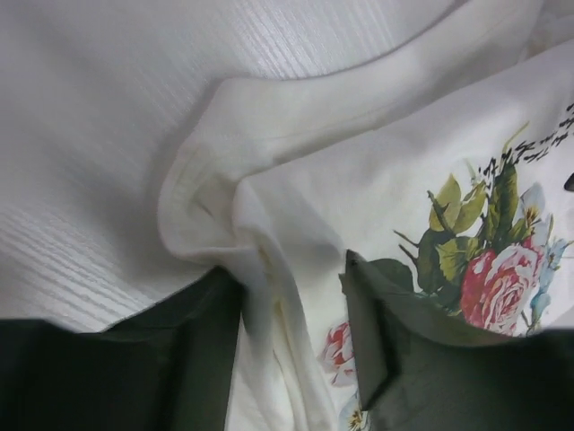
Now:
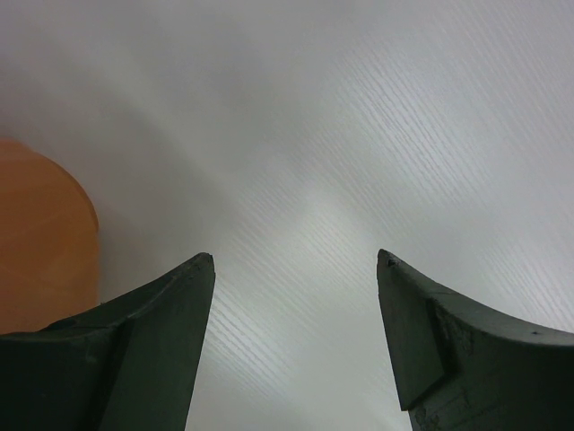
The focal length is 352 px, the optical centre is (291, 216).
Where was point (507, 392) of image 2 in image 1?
on the gripper
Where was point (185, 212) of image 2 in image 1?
out of view
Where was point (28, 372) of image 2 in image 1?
on the gripper
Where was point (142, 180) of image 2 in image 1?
out of view
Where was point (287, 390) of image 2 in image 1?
out of view
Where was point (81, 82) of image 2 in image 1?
out of view
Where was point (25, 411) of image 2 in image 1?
on the gripper
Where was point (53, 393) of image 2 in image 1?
on the gripper
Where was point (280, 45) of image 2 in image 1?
out of view
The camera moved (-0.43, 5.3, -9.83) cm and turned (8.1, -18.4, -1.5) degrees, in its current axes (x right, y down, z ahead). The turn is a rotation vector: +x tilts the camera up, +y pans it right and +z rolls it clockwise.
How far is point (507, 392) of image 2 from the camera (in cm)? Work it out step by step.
In image 1: it moves with the camera, so can't triangulate
Depth by eye: about 5.8 cm
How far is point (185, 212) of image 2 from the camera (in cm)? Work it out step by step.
In image 1: out of view, so can't triangulate
Depth by eye: about 23.6 cm
